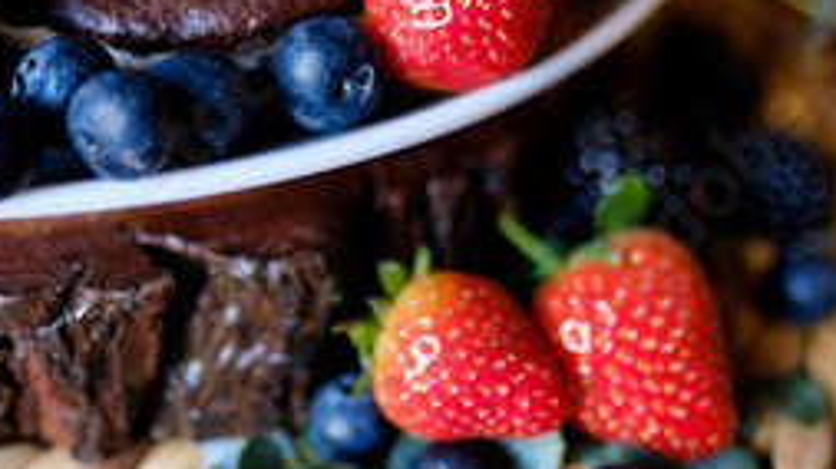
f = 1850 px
> the blackberry near <606, 170> how wide
No need to be exact. Say it as you would aloud.
two centimetres
> So how far away from us is the strawberry near <636, 341> in this picture? No need to be exact. Say it as you would aloud.
twenty-nine centimetres
> How far should the jaws open to grab the strawberry near <636, 341>? No need to be exact. Say it as you would aloud.
three centimetres
